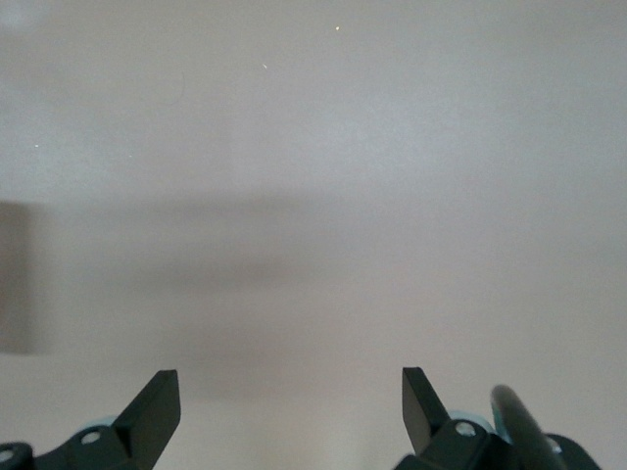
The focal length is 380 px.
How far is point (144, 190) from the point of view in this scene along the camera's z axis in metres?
0.59

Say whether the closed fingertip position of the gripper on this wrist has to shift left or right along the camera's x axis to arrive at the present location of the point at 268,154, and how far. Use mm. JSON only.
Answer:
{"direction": "left", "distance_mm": 61}

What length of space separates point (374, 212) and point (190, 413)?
1.528ft

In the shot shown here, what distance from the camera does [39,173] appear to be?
0.58 meters

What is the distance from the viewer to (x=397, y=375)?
25.07 inches

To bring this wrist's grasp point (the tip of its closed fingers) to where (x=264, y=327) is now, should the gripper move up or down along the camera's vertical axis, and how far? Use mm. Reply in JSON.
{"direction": "down", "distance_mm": 90}

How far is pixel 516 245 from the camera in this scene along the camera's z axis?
1.958 feet

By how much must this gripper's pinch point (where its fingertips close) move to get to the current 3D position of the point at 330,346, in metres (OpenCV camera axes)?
(0.035, 0.122, 0.465)

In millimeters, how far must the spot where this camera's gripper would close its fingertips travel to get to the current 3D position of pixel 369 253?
449

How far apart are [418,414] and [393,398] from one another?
572 millimetres

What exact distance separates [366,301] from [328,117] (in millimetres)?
295

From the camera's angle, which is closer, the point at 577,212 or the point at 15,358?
the point at 577,212

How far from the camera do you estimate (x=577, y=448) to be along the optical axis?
93mm

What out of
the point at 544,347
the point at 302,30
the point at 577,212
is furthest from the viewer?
the point at 544,347

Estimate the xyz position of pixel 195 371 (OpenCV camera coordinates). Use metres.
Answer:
(-0.204, 0.229, 0.639)

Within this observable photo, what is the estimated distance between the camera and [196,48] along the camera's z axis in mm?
552

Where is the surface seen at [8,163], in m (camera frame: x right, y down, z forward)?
(-0.477, -0.114, 0.582)

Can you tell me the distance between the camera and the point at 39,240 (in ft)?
1.98

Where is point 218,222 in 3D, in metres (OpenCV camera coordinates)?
(-0.152, -0.022, 0.596)

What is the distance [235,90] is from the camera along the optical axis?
562mm

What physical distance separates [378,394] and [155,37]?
66.3cm

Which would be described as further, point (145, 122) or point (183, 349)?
point (183, 349)

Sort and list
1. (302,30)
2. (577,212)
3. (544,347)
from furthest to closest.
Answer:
(544,347) > (577,212) > (302,30)

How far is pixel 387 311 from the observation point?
61.8 centimetres

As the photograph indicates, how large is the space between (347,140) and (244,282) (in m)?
0.28

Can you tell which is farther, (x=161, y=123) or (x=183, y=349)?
(x=183, y=349)

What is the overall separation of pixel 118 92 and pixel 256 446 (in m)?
0.62
